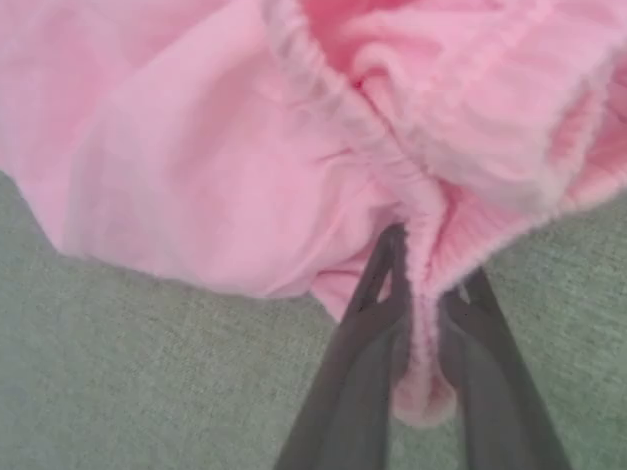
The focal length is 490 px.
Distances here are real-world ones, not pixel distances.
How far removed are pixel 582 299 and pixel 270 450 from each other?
89 mm

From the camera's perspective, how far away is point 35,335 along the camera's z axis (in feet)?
0.617

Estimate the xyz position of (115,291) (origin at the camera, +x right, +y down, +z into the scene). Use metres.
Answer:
(-0.060, 0.017, 0.168)

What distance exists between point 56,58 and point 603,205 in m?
0.156

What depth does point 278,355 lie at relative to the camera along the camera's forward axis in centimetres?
13.6

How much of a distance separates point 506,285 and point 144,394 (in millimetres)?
112

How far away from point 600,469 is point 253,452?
8.6 cm

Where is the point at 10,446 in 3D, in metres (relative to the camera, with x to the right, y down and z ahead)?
(-0.101, 0.071, 0.190)

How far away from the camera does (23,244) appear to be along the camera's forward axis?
19.5cm

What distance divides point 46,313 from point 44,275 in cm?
1.3

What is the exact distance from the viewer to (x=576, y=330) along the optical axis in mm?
97

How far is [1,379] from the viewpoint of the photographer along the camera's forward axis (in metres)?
0.197

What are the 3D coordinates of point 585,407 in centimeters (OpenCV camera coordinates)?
(5.5, 3.6, 9.6)

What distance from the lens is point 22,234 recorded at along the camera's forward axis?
19.5 cm

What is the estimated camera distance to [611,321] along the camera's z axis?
0.094 metres

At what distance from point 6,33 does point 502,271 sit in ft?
0.541

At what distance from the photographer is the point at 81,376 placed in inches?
6.85

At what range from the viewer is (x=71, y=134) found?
0.152 meters
